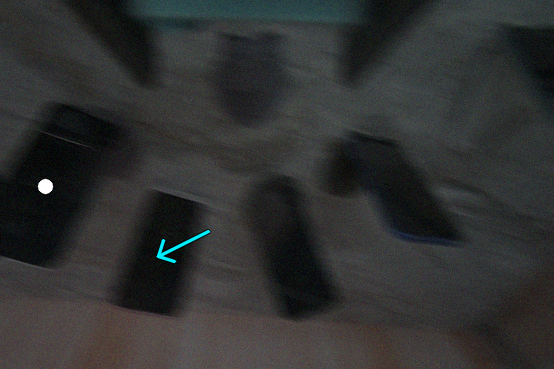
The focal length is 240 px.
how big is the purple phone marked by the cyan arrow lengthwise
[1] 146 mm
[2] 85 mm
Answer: [1]
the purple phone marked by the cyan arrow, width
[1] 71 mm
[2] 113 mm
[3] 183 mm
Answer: [1]
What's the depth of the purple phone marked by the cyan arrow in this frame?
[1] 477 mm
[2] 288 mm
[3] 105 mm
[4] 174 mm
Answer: [2]
